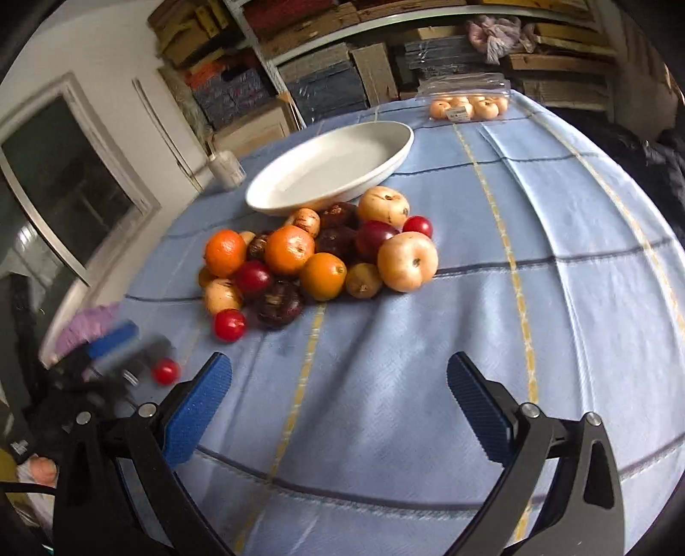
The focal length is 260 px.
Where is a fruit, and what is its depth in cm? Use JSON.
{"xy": [407, 259], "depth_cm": 17.4}
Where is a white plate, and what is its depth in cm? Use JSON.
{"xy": [334, 167], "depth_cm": 38.2}
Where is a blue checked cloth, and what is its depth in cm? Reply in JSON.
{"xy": [338, 445], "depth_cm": 13.9}
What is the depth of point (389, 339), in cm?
17.4
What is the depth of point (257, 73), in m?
1.122
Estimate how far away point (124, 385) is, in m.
0.105
